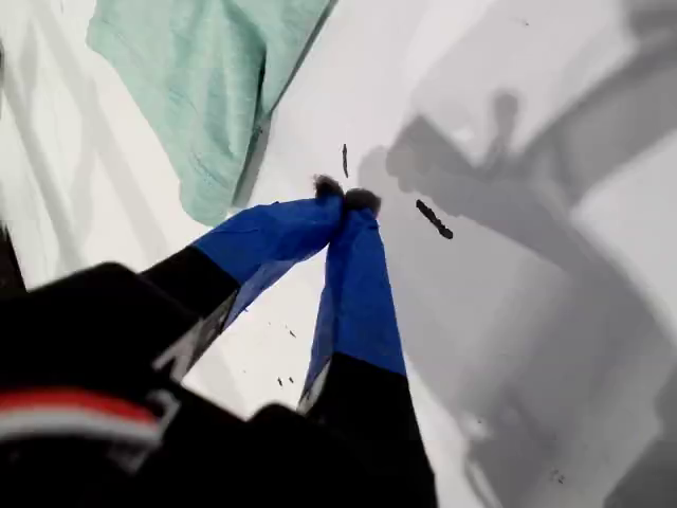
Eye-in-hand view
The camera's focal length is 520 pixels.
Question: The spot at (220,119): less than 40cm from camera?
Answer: Yes

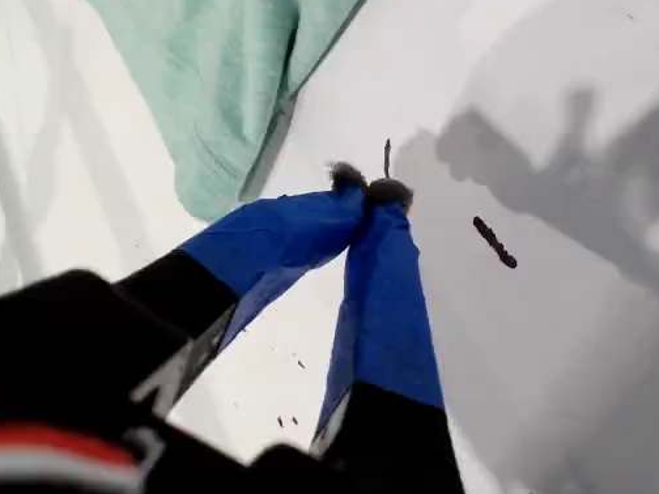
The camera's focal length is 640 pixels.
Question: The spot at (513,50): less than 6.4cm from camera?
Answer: No

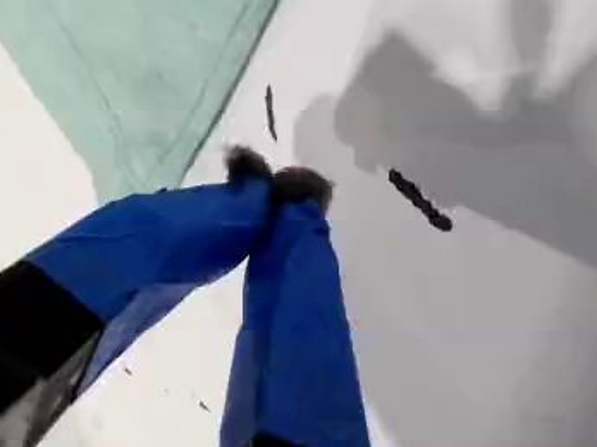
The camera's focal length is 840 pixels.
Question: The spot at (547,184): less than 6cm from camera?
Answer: No

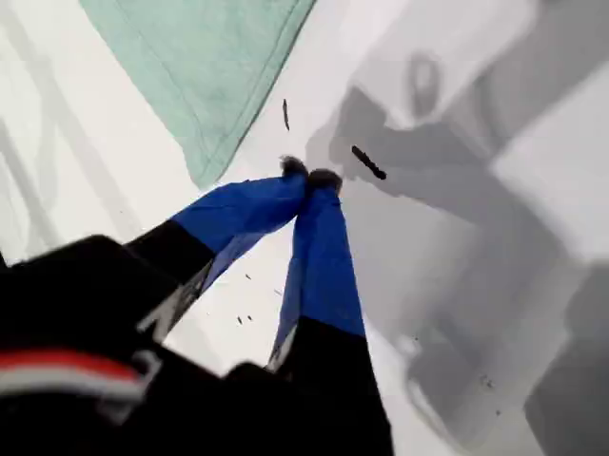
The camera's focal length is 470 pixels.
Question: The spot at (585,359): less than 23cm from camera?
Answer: Yes

